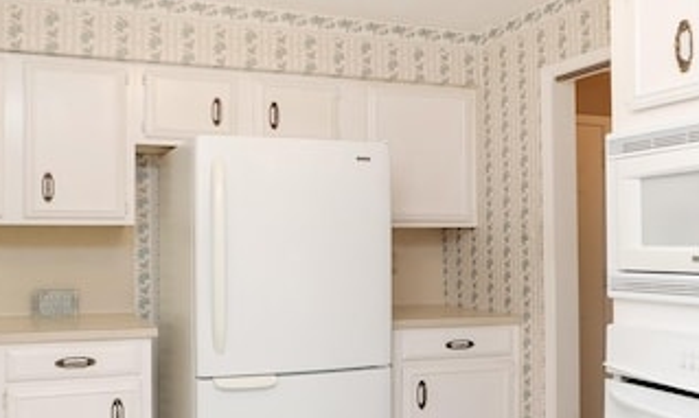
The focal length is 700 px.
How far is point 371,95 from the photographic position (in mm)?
3367

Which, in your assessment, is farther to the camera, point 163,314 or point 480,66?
point 480,66

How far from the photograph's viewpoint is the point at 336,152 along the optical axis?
109 inches

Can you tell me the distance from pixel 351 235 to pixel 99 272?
3.94 ft

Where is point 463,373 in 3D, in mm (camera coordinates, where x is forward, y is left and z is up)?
(3193, -498, -739)

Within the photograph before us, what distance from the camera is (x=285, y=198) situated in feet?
8.70

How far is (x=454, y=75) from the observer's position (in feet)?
11.9

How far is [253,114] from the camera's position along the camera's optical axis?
311cm

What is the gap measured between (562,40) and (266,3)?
128 centimetres

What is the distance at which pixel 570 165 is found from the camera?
324 centimetres

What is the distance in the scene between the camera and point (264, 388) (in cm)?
259

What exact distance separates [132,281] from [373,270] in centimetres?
115

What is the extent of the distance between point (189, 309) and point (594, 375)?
275cm

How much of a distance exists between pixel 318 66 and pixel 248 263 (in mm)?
1136

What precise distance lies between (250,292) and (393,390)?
2.84 ft

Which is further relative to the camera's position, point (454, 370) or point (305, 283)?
point (454, 370)

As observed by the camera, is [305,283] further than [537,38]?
No

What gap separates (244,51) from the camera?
10.2ft

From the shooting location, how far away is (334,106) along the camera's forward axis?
10.8 ft

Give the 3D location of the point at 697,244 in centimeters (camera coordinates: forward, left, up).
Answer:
(174, -80, -9)

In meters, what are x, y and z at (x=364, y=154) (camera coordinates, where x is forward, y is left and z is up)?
(2.82, -0.05, 0.21)
